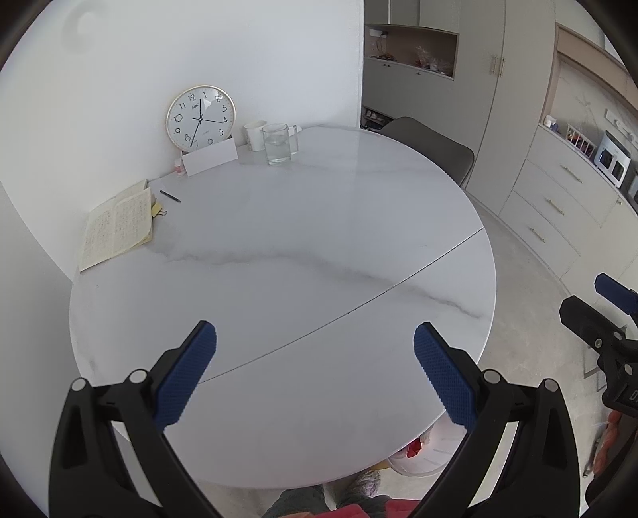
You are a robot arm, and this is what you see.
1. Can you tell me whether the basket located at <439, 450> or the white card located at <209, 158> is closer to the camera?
Between the basket located at <439, 450> and the white card located at <209, 158>, the one that comes first in depth is the basket.
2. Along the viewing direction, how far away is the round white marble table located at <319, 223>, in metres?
The camera's distance to the round white marble table located at <319, 223> comes out to 0.571 m.
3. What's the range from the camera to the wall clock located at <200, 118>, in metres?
The wall clock located at <200, 118> has a depth from the camera of 0.691 m.
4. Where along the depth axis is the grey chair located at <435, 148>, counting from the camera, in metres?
Measured from the camera, the grey chair located at <435, 148> is 0.773 m away.
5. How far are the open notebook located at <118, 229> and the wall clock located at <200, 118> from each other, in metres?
Measured in 3D, the distance from the open notebook located at <118, 229> to the wall clock located at <200, 118> is 0.466 m.
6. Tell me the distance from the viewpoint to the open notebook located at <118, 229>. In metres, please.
The depth of the open notebook located at <118, 229> is 0.561 m.
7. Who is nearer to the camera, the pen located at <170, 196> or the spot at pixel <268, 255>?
For the pen located at <170, 196> versus the spot at pixel <268, 255>, closer to the camera is the spot at pixel <268, 255>.
